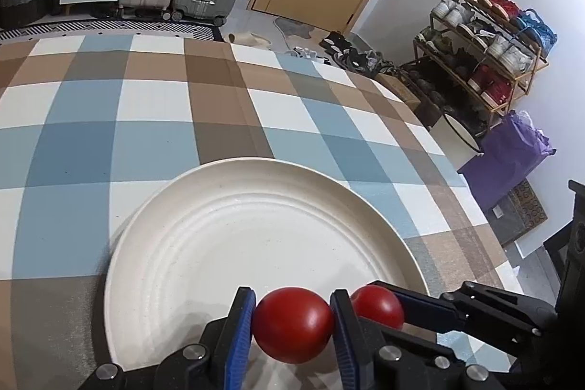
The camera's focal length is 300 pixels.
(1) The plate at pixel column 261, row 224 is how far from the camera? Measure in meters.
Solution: 0.188 meters
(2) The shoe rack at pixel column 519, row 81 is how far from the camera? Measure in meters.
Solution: 0.997 meters
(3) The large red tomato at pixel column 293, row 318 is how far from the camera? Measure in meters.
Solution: 0.103 meters
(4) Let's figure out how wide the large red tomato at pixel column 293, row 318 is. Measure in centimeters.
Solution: 3.1 centimeters
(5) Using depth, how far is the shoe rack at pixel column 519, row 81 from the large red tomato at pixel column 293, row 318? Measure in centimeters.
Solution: 159.4 centimeters
